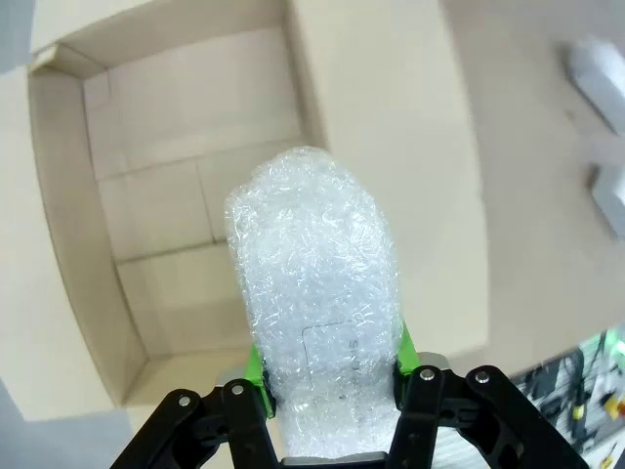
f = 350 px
Could you estimate how far pixel (184, 114) is from the camera? Give it in mm. Roughly is fine. Leave out the unit.
Answer: 339
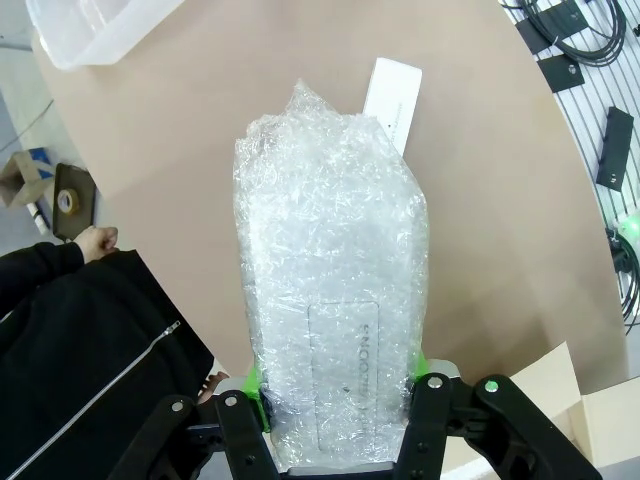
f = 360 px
Could you estimate how far pixel (351, 382) is from the camera? Give it in mm. Roughly is fine. Leave out the unit.
Answer: 109
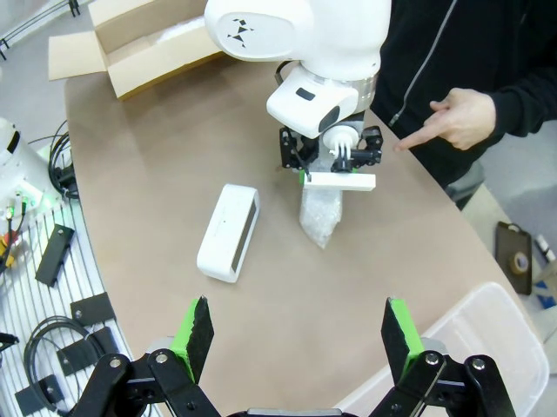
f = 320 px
Could you estimate how far pixel (367, 385) is from the camera? Give it in mm. Roughly is fine. Leave out the unit.
Answer: 330
